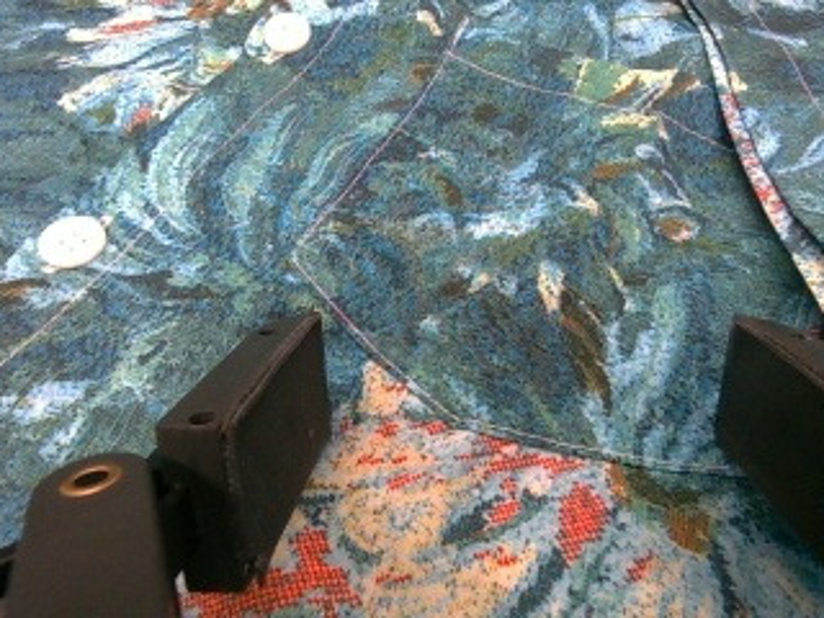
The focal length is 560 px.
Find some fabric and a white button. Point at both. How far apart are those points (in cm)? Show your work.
Fabric: at (508, 258), depth ≈ 14.1 cm
White button: at (70, 240), depth ≈ 14.9 cm
Gap across the image ≈ 11.7 cm
Depth gap = 14.9 − 14.1 = 0.8 cm
Straight-line distance = √(gap across the image² + depth gap²) = √(11.7² + 0.8²) = 11.7 cm
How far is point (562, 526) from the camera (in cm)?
11.1
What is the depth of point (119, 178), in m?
0.159
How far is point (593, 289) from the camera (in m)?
0.137
